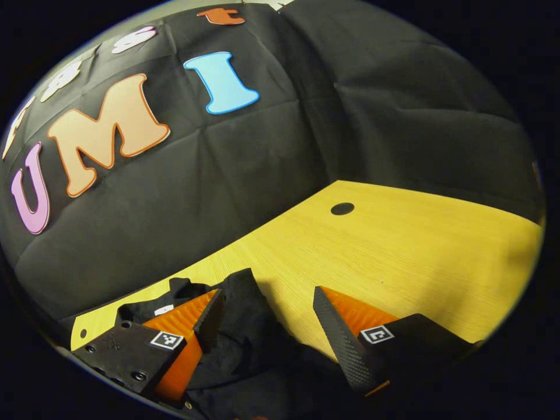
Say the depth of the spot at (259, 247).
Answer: around 36.5 cm
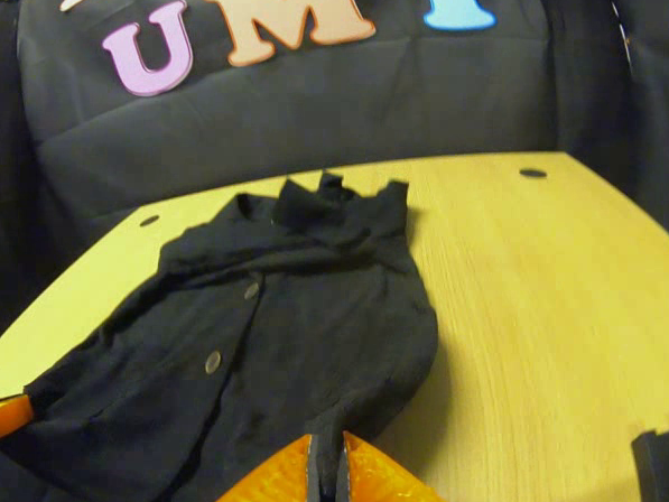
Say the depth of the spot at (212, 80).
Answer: around 80.3 cm
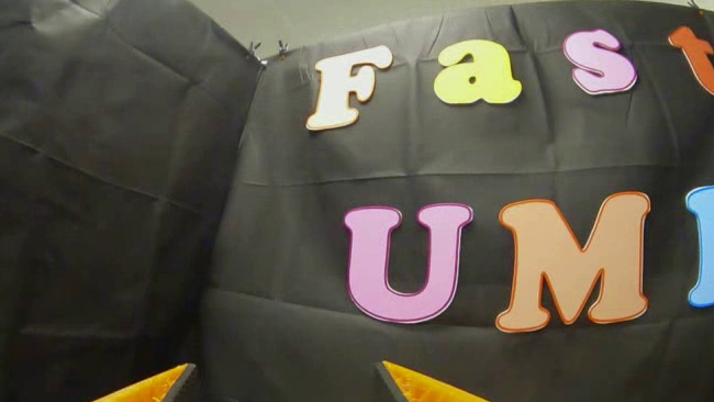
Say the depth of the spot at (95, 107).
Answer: around 55.7 cm
